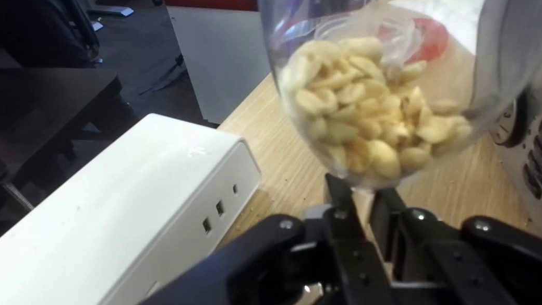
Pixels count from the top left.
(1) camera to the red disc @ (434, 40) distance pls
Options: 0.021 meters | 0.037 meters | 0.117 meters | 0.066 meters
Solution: 0.117 meters
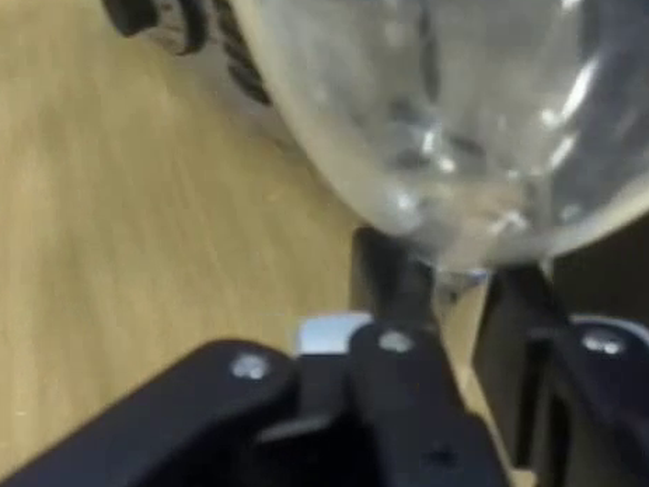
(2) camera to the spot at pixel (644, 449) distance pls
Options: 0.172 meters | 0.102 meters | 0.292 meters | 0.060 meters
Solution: 0.102 meters
